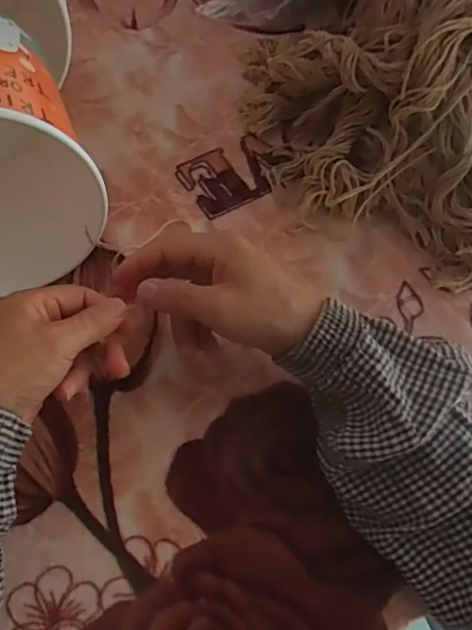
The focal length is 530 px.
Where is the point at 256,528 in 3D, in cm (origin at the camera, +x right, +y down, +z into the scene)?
(1.0, 13.9, 34.9)

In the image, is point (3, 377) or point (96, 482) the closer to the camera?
point (3, 377)

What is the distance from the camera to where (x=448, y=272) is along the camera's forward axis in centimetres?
45.7

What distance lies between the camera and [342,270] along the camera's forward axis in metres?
0.446

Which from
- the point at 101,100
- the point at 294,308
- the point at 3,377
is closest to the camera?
the point at 3,377

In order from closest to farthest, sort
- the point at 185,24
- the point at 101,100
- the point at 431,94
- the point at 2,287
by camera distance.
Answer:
the point at 2,287
the point at 431,94
the point at 101,100
the point at 185,24

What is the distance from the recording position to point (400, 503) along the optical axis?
13.07 inches

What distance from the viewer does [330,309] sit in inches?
13.15

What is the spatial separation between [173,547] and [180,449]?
63mm

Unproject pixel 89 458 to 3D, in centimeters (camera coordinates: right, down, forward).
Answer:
(-10.1, 9.8, 34.7)

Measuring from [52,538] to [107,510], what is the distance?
0.127ft

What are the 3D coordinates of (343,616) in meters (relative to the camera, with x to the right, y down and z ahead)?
(0.062, 0.186, 0.338)

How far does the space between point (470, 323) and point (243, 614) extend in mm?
272

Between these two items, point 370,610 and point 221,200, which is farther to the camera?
point 221,200

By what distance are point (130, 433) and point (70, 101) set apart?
0.992 ft

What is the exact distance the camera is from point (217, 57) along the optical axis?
0.524m

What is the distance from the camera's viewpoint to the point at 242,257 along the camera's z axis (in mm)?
325

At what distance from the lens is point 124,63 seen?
499 mm

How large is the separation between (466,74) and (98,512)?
40.3cm

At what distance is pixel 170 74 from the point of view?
0.506 m

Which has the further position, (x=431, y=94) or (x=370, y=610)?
(x=431, y=94)

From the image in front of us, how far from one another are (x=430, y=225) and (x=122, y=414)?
0.931ft

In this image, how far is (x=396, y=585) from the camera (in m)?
0.350
